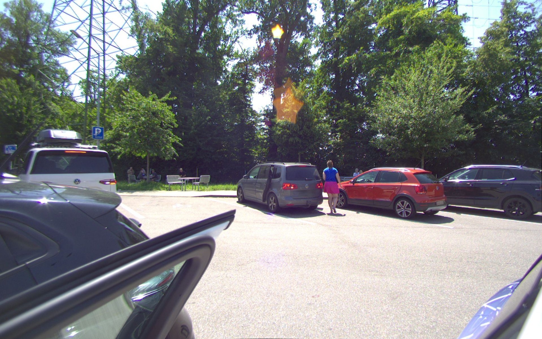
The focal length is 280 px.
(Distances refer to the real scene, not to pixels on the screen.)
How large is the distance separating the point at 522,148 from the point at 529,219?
15441 mm

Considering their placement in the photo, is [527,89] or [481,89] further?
[527,89]

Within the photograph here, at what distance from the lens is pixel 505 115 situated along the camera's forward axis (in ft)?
61.3

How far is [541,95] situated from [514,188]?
1580cm

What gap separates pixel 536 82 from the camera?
22.7 m

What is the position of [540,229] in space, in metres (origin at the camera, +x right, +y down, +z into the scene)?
(6.61, 1.47, 6.77)

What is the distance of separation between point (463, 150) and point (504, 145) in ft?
9.24

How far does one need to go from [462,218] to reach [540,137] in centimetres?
2043

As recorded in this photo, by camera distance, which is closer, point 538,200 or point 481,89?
point 538,200

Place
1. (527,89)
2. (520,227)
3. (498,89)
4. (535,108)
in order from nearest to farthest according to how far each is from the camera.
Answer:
(520,227) → (535,108) → (498,89) → (527,89)

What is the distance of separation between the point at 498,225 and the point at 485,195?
2265 millimetres

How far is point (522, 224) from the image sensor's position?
24.3 ft

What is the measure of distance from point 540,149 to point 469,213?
16.4 meters

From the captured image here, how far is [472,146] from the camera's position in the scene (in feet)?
65.8

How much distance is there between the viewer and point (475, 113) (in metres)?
19.8

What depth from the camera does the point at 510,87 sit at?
2188cm

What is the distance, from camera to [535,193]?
318 inches

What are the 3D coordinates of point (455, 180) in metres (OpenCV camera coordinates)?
(6.53, 0.48, 9.73)

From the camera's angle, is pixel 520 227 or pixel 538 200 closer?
pixel 520 227

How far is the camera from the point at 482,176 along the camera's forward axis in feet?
30.3

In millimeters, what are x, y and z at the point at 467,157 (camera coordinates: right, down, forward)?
(13932, -595, 19498)

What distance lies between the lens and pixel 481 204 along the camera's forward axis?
9157 mm

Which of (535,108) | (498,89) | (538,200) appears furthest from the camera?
(498,89)
